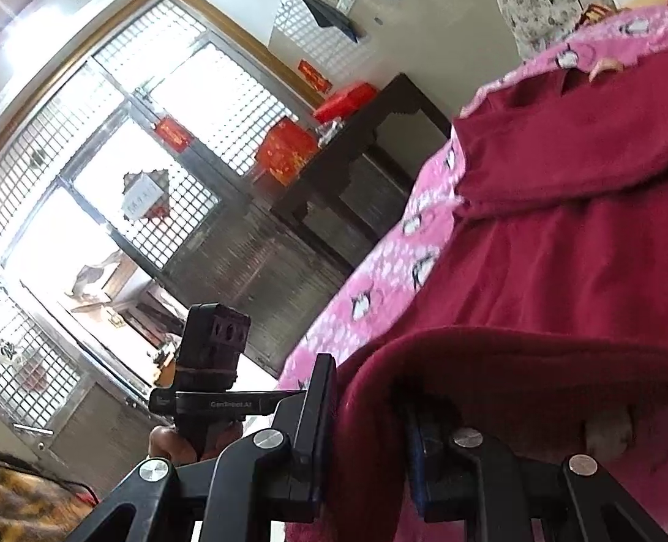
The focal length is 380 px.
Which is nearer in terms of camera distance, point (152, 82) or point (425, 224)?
point (425, 224)

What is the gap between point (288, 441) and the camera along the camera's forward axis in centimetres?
7.8

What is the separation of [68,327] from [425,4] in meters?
2.954

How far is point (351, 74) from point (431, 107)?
593 millimetres

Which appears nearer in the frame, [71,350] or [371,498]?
[371,498]

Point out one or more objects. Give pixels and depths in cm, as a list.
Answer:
- dark red garment (619, 204): 20.1 cm

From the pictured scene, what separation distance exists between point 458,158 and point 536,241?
0.893 feet

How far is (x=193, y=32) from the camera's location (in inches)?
92.45

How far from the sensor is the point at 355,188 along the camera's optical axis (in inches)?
101.31

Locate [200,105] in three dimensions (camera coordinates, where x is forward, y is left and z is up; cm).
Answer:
(239.1, 96.2, 116.8)

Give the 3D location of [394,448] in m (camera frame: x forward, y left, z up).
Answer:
(0.085, -0.014, -0.044)

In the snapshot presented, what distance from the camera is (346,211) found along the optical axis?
5.640ft

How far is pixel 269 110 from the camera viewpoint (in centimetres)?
252.3

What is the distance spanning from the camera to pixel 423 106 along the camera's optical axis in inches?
73.18

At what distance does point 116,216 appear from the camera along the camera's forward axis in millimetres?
2239

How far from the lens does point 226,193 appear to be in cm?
244.9

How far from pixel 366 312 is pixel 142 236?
2.250 metres

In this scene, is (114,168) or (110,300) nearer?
(114,168)
